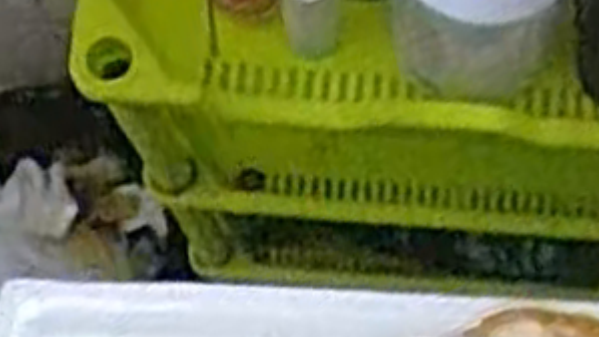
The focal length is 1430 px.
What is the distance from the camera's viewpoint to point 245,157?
83.6 centimetres

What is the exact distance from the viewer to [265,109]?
683 mm

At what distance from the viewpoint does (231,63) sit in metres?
0.693

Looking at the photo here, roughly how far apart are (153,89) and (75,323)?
137 mm

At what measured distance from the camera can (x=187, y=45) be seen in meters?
0.732

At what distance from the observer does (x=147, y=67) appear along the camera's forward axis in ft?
2.175

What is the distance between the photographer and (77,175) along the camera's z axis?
1.240 meters

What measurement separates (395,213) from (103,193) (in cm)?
45.7

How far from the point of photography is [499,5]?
596 millimetres

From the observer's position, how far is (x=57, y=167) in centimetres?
124.0

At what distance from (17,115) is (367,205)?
487 millimetres

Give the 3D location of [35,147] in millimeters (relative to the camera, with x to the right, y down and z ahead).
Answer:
(-222, -17, 1237)

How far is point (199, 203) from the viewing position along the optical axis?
84.7 cm

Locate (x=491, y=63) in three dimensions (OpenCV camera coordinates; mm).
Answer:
(89, -49, 656)

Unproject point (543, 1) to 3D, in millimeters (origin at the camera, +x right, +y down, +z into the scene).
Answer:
(103, -71, 597)
